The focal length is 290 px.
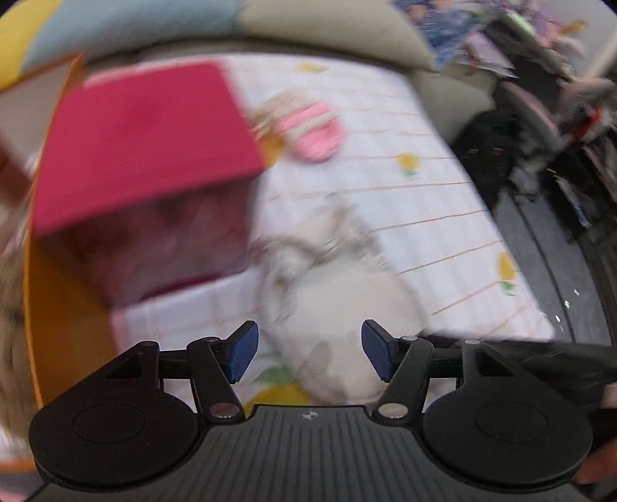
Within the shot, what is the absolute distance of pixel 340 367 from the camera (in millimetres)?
196

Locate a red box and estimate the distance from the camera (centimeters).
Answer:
(143,162), 9.5 centimeters

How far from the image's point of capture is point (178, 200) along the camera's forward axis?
119 mm

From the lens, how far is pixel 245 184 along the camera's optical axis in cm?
13.1

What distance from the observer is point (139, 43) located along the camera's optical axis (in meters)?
0.33

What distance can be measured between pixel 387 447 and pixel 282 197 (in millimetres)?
228

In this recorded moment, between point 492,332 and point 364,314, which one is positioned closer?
point 364,314

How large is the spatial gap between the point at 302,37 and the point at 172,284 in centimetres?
48.0

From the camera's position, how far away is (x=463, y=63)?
1.949 ft

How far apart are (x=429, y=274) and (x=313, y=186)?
0.460 feet

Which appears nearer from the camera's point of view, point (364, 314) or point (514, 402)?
point (514, 402)

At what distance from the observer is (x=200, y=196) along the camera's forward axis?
0.405 feet

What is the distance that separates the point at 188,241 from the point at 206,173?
0.168 feet

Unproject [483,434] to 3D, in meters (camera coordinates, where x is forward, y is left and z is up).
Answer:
(0.044, -0.037, -0.038)

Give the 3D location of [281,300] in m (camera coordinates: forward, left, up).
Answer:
(0.204, 0.021, -0.031)

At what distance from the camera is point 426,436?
4.8 centimetres

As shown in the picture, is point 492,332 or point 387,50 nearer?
point 492,332

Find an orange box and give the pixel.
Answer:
(58,321)

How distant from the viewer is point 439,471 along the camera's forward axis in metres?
0.04
